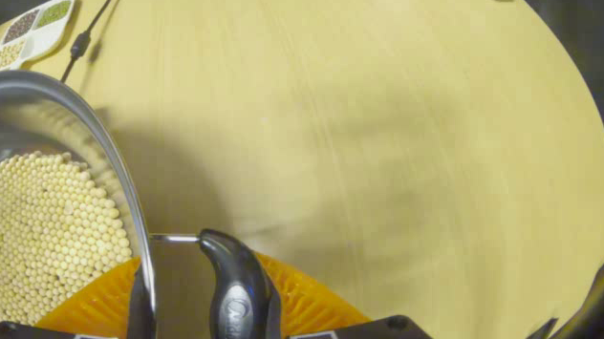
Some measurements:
Determine the additional camera distance of the spot at pixel (397, 59) over the spot at pixel (418, 317). -> 8 centimeters
Find the distance between the spot at pixel (19, 120) and the camera. -> 14 centimeters
Calculate the distance from the spot at pixel (53, 5) to the spot at pixel (403, 238). -> 58 centimeters
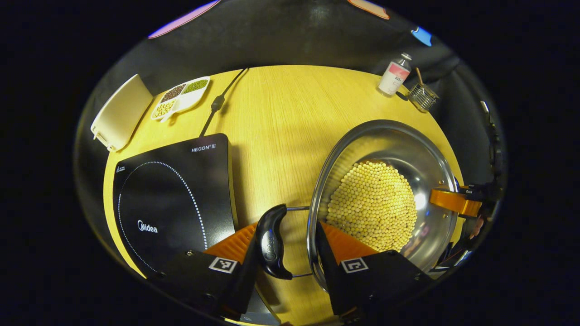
Determine the additional camera distance of the spot at pixel (311, 112) over the spot at pixel (229, 182). -> 10 centimeters
Find the distance between the spot at pixel (207, 137) and the camera. -> 16 centimeters
Calculate the distance from the spot at pixel (358, 256) to the spot at pixel (229, 182). -> 14 centimeters
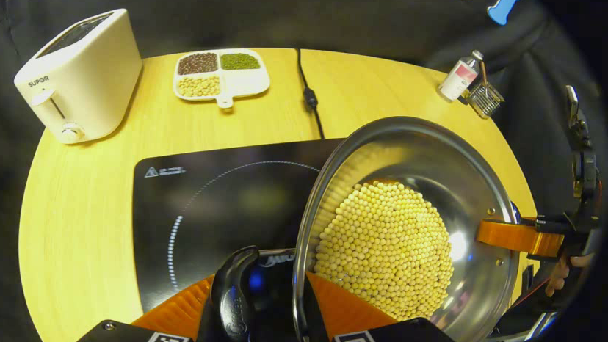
Find the distance between the spot at pixel (194, 86) and the camera. -> 31 centimeters
Calculate the distance from the spot at pixel (194, 86) to the spot at pixel (191, 55). -> 11 centimeters
